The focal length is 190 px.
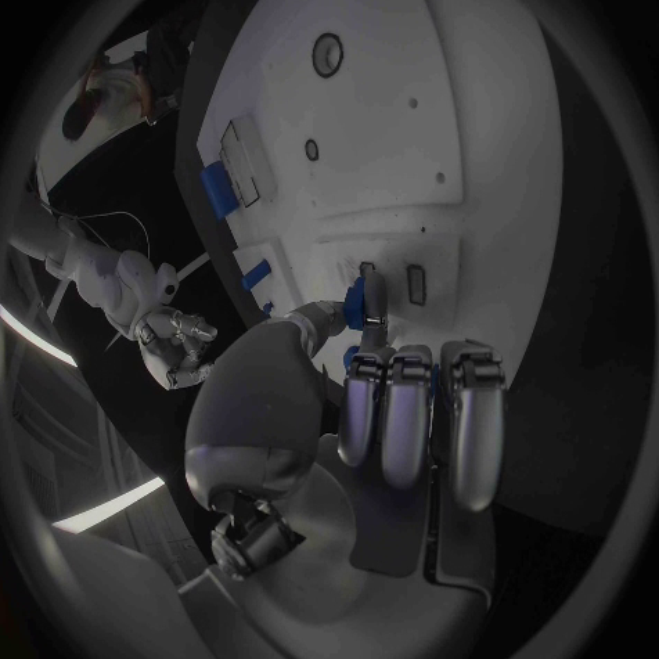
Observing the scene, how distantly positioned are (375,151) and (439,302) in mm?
76

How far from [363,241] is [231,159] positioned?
0.480 feet

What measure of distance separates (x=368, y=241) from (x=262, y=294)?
19.8 cm

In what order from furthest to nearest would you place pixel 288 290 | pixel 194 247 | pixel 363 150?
1. pixel 194 247
2. pixel 288 290
3. pixel 363 150

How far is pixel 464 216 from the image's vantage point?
0.233ft

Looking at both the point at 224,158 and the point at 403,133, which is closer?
the point at 403,133

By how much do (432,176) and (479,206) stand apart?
0.084ft

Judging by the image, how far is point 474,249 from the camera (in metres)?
0.075

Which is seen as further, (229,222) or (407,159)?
(229,222)

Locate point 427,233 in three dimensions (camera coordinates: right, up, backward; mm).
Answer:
(53, 42, -89)

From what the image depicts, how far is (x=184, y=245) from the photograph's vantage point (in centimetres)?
73.0

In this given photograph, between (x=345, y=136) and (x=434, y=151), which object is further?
(x=345, y=136)

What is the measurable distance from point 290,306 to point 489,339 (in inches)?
7.93

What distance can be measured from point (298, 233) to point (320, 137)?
79mm

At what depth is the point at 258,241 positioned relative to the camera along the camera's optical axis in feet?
0.701

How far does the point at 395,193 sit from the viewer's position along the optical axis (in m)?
0.083

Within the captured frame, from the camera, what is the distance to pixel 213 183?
17.1cm

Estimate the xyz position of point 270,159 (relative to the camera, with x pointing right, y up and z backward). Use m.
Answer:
(-0.051, 0.115, -0.131)

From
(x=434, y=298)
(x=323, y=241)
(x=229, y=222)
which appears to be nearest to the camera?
(x=434, y=298)

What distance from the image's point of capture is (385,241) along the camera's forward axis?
104 millimetres

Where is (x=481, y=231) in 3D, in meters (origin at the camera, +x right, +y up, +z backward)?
(0.074, 0.038, -0.068)

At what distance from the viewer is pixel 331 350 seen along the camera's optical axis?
0.794 feet

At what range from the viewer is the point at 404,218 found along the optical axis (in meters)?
0.094
